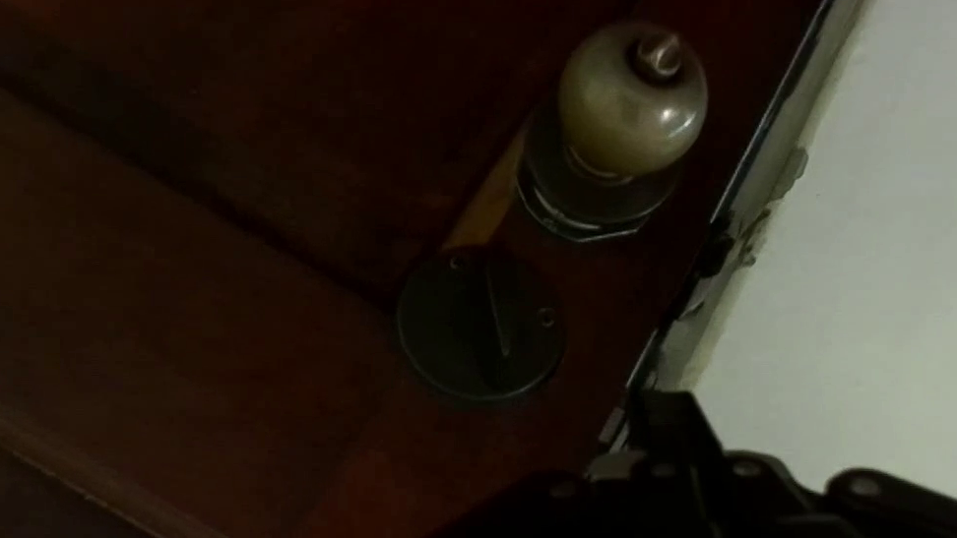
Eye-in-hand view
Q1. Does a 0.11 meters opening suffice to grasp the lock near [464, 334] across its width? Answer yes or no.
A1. Yes.

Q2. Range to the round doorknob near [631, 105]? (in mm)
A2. 240

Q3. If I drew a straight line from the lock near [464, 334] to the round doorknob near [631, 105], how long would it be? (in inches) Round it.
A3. 4

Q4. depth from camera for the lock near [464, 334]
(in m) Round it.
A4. 0.26

